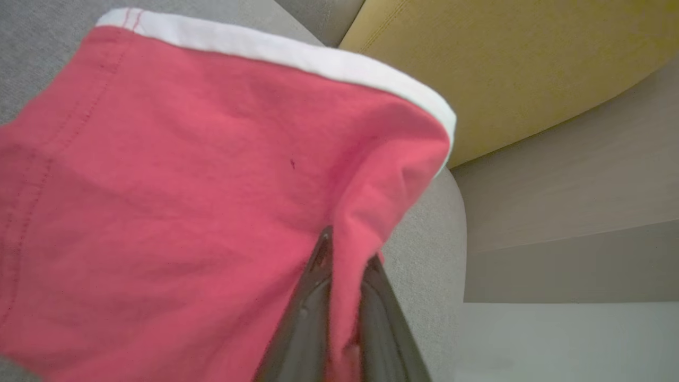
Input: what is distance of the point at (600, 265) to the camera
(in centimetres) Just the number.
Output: 33.7
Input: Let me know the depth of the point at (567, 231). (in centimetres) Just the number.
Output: 33.2
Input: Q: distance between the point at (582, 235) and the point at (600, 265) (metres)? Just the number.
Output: 0.067
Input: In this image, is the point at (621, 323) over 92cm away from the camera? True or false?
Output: false
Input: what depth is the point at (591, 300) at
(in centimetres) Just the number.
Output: 42.1
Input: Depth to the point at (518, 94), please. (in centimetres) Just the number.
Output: 34.1
